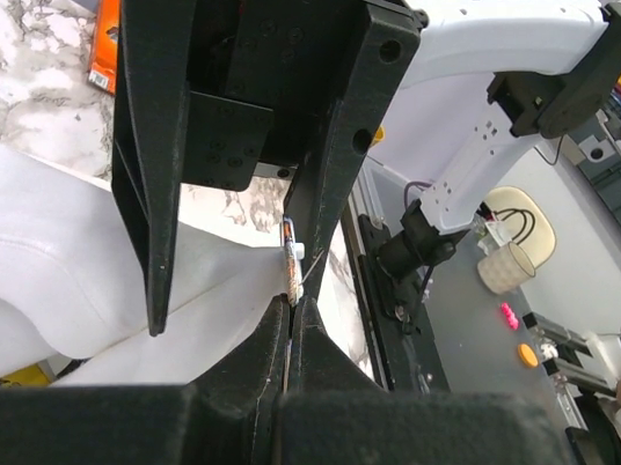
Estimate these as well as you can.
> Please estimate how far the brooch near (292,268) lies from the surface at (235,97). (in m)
0.074 m
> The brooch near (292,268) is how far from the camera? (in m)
0.145 m
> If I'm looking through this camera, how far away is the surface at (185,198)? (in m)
0.523 m
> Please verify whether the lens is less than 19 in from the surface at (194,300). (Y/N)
Y
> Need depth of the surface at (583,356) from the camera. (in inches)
40.6 in
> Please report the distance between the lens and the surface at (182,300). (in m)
0.219 m
